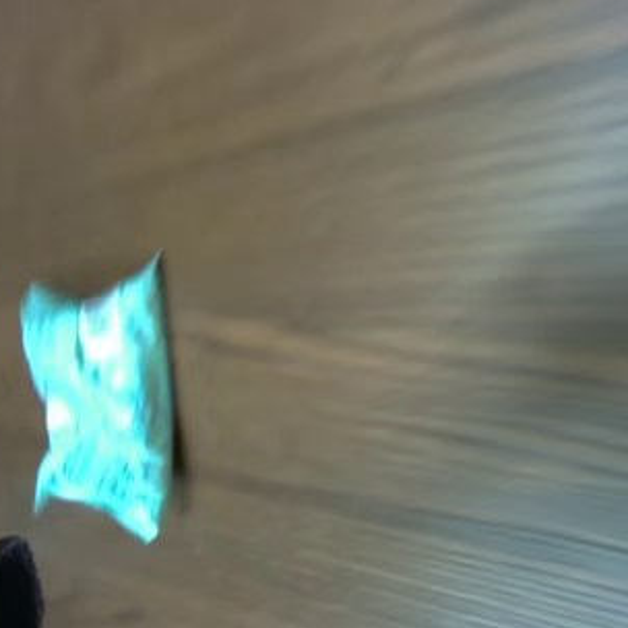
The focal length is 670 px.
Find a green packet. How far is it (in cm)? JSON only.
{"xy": [98, 346], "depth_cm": 30.0}
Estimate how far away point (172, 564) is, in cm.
34.6
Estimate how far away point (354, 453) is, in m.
0.285
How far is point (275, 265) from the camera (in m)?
0.287
